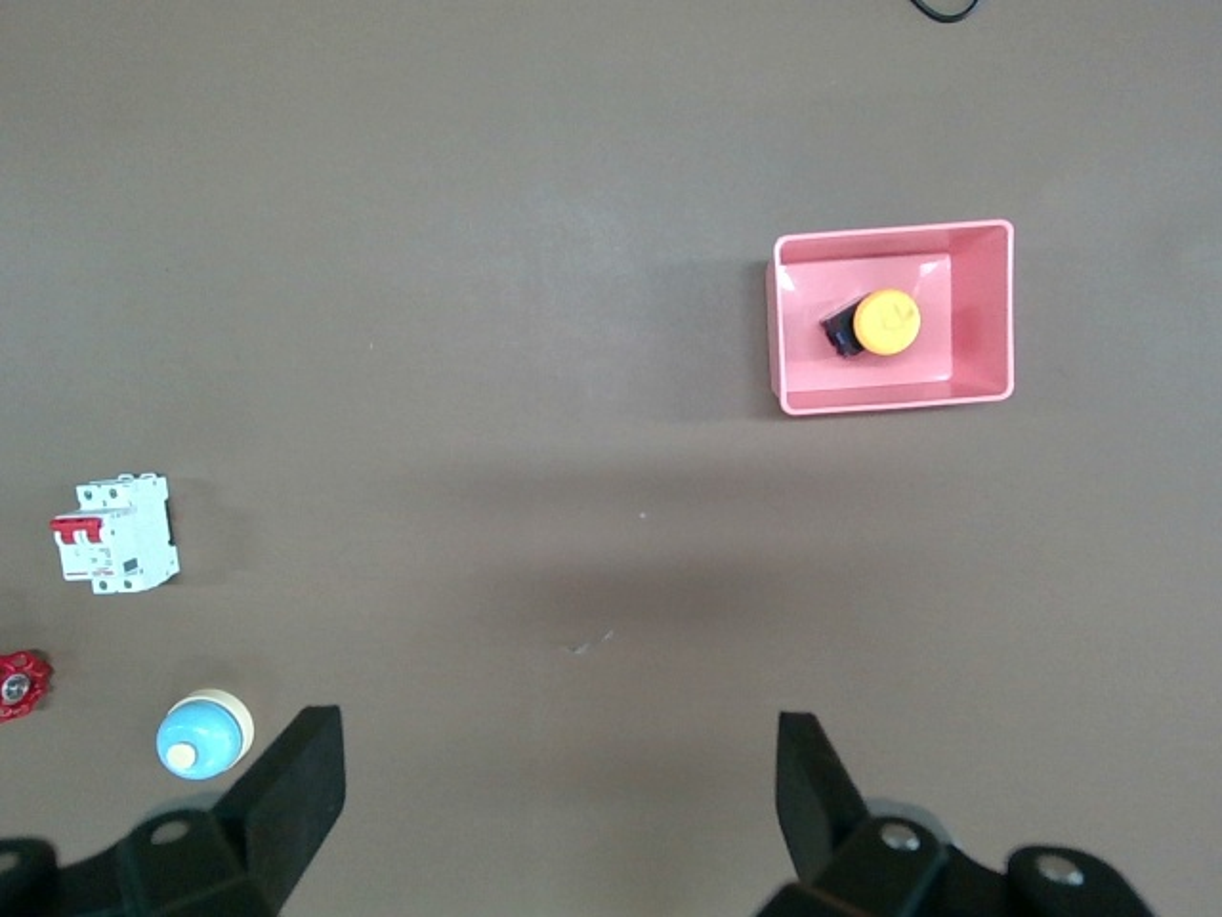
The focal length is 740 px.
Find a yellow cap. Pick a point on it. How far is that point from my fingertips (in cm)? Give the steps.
Where the fingertips would meet: pixel (567, 730), depth ~ 16.4 cm
Yellow cap: pixel (888, 316), depth ~ 43.8 cm
Ahead = object depth - fingertip depth = 43.8 - 16.4 = 27.4 cm
Right of the fingertips ~ 17.3 cm
Down from the fingertips ~ -14.6 cm
Total distance = sqrt(ahead**2 + right**2 + down**2) = sqrt(27.4**2 + 17.3**2 + (-14.6)**2) = 35.5 cm
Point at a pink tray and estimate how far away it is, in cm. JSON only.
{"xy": [957, 266], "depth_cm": 50.2}
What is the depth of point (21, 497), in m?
0.546
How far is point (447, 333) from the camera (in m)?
0.525
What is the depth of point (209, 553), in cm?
55.0
